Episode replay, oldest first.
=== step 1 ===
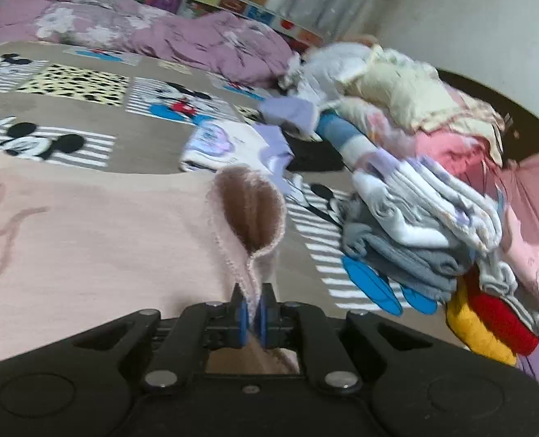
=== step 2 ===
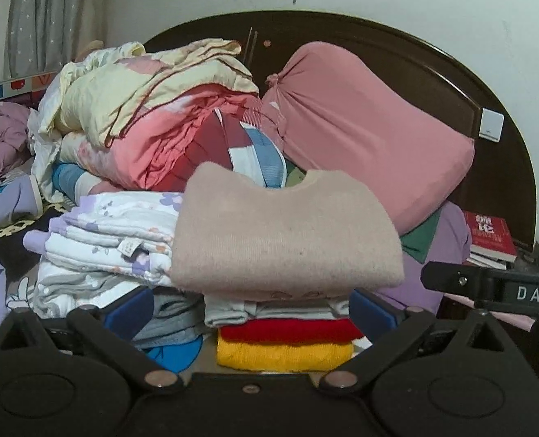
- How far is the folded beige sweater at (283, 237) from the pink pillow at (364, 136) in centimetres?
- 46.4cm
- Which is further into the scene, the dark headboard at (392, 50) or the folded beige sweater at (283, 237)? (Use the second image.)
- The dark headboard
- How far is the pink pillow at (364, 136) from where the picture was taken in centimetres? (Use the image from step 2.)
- 65.2cm
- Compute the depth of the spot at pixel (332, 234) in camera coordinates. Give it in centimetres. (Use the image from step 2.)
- 30.1cm
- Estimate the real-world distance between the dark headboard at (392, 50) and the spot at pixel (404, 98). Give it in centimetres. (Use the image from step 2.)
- 15.0cm
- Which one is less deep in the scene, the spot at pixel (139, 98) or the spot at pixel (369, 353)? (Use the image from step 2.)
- The spot at pixel (369, 353)
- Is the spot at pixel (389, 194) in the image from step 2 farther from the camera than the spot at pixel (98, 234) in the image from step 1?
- Yes
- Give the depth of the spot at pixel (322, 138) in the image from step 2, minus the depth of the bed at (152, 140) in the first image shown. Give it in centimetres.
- 19.4cm
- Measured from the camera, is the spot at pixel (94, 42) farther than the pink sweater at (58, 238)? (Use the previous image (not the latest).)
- Yes
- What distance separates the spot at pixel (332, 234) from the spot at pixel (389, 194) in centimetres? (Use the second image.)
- 33.7cm
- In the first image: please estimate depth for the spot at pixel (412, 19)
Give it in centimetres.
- 139.9cm
